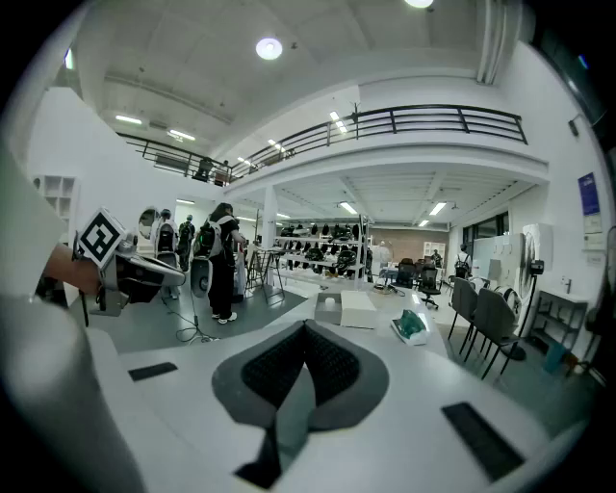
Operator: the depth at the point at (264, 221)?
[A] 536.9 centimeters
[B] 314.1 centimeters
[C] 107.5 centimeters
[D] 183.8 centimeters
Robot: [B]
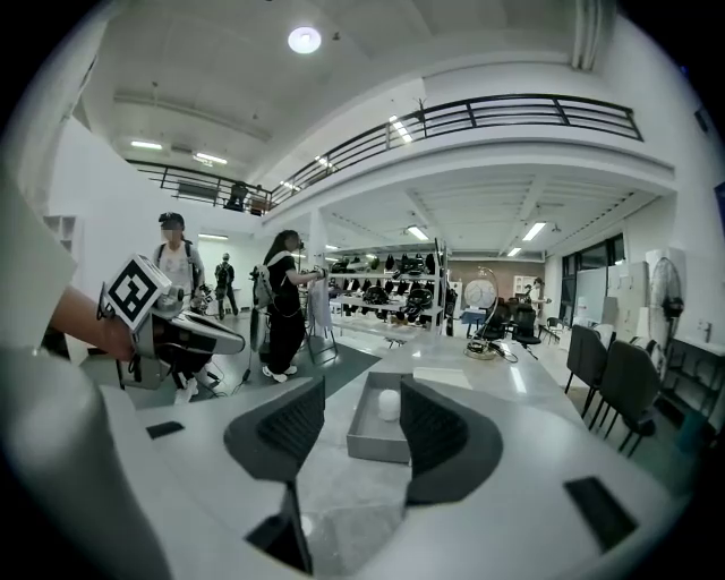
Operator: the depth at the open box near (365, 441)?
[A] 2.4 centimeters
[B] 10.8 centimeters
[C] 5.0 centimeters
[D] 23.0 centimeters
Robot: [D]
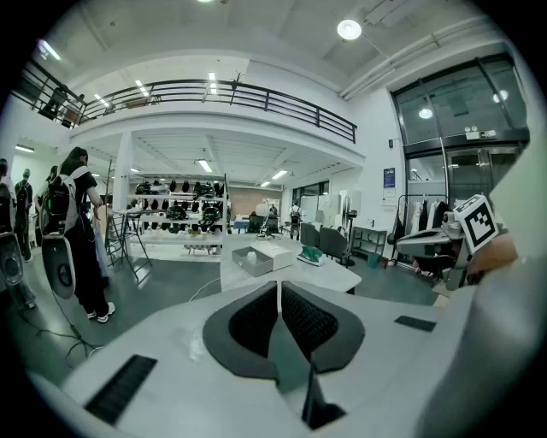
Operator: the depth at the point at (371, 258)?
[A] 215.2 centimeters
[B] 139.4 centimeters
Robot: [A]
